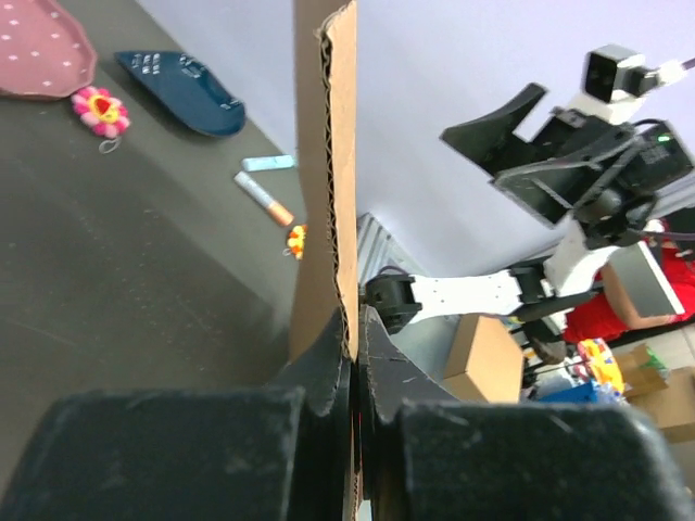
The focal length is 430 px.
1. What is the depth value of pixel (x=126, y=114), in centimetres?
59.1
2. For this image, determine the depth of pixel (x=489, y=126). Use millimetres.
430
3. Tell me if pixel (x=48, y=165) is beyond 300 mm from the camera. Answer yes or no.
Yes
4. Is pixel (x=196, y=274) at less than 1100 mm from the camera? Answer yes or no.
Yes
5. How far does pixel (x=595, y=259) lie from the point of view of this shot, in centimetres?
59.4
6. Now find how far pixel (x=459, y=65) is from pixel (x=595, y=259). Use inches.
15.3
